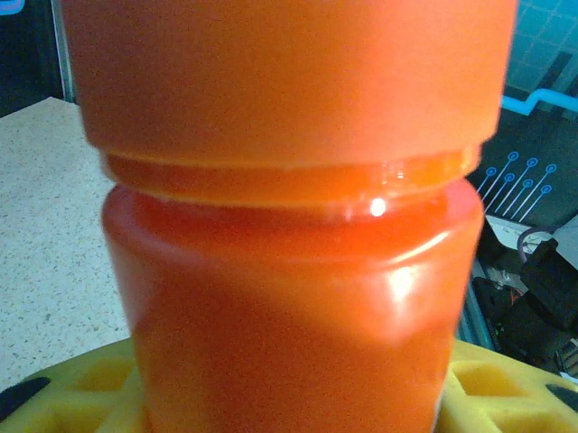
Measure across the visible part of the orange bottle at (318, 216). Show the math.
Real size ≈ 5.7 cm
Endpoints: (103, 216), (481, 216)
Size in pixels = 481 − 103 = 378 px
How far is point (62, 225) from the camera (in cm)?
40.6
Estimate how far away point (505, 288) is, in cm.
50.9
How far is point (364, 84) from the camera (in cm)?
3.9
